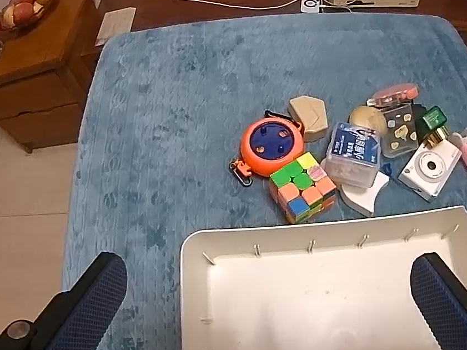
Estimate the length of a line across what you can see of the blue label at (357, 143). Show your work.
Actual span ~ 5.4 cm
Edges: (333, 137), (378, 148)
Span in pixels = sqrt((378 - 333)**2 + (148 - 137)**2) = 46 px
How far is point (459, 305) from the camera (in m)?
0.076
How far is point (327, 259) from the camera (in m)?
0.369
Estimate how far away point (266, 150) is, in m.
0.403
